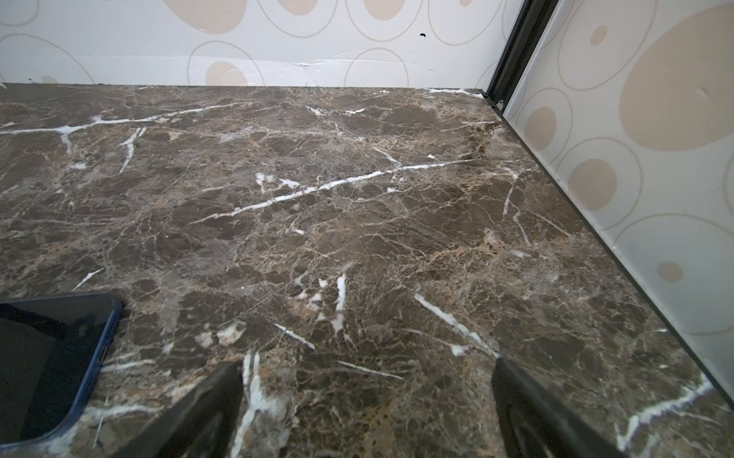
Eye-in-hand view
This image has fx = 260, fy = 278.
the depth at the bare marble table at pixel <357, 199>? I'd say 23.7 cm.
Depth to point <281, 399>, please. It's roughly 14.2 cm from the lens.
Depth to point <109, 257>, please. I'd estimate 18.5 cm.
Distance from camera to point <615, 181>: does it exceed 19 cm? yep
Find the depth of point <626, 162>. Its depth is about 27.1 cm.
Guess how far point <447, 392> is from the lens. I'd say 15.0 cm.
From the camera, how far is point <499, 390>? 8.8 cm.
